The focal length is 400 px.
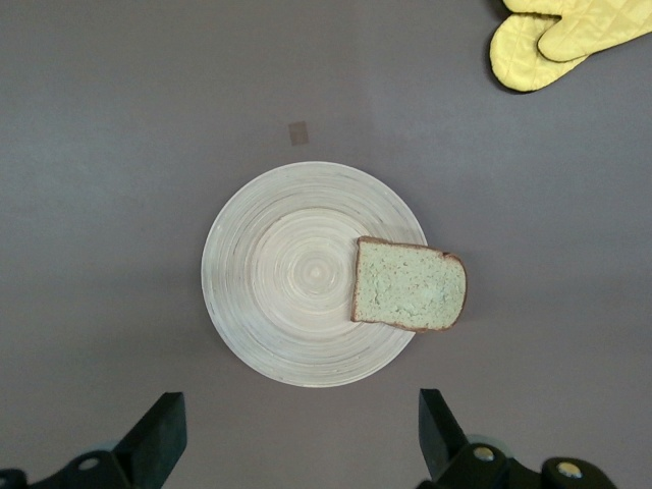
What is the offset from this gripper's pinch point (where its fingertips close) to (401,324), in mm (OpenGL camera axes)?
(104, -35, -345)

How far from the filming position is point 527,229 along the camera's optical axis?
548mm

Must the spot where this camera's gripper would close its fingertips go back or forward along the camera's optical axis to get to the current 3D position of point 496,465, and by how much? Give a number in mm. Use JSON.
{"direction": "back", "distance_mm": 66}

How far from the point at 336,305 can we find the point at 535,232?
0.29m

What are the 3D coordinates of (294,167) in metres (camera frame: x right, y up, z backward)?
(-0.043, 0.103, -0.501)

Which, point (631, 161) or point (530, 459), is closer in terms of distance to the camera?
point (631, 161)

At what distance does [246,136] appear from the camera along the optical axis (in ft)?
1.73

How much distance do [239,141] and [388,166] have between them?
0.668 feet

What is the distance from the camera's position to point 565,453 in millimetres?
593

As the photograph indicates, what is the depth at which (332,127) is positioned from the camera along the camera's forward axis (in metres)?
0.53

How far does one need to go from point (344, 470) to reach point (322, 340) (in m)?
0.21

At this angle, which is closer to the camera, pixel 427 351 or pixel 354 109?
pixel 354 109

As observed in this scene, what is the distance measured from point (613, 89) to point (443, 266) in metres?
0.34

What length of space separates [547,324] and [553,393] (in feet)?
0.35

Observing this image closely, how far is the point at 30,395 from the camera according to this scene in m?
0.57

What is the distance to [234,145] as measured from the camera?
0.53 meters

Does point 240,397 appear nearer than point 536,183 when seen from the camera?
No

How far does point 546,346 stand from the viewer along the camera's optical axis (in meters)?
0.57

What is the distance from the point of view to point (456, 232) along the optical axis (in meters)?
0.55

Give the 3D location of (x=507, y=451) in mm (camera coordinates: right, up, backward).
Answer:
(270, -307, -592)

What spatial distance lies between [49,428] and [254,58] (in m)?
0.60

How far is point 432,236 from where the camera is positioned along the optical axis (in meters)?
0.55

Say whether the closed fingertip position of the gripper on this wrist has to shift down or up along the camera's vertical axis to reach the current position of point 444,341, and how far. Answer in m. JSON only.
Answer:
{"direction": "down", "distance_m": 0.072}

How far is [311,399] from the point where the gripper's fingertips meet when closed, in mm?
447

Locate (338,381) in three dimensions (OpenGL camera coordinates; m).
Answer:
(0.013, -0.180, -0.535)
